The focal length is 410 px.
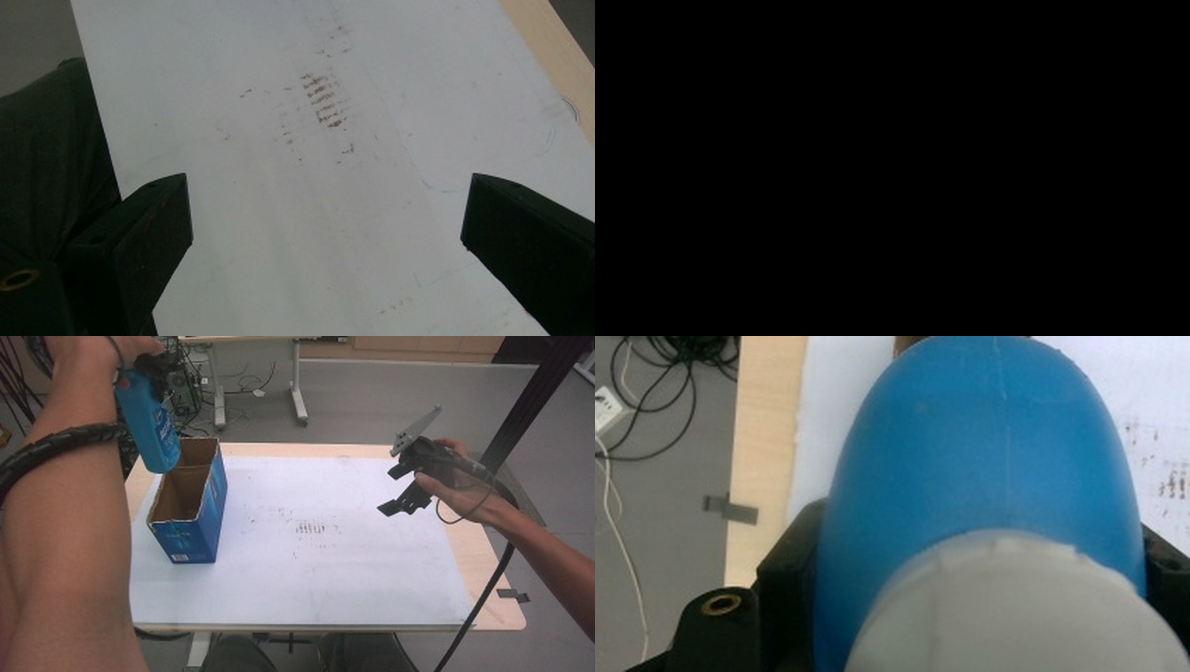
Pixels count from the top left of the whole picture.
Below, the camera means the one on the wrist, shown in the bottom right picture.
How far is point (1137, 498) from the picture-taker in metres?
0.45

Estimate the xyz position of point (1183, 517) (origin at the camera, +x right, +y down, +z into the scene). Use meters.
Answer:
(0.326, 0.015, 0.440)

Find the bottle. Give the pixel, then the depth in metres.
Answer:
[981,469], 0.079 metres

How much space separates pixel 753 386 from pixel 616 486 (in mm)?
989

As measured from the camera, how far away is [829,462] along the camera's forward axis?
19.24 inches

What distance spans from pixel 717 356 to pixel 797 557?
4.052 ft

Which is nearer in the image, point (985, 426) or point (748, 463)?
point (985, 426)

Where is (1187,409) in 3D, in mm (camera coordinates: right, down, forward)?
(324, -105, 429)

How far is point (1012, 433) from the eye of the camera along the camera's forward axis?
82 mm

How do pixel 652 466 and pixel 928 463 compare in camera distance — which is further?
pixel 652 466

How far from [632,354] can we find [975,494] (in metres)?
1.43

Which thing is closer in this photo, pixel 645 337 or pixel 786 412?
pixel 786 412

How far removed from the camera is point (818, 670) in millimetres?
89

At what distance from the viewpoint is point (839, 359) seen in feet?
1.57

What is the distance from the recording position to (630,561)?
1271 millimetres

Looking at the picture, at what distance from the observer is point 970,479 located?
78 mm

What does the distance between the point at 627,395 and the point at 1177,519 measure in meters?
1.37

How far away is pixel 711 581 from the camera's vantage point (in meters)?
1.24
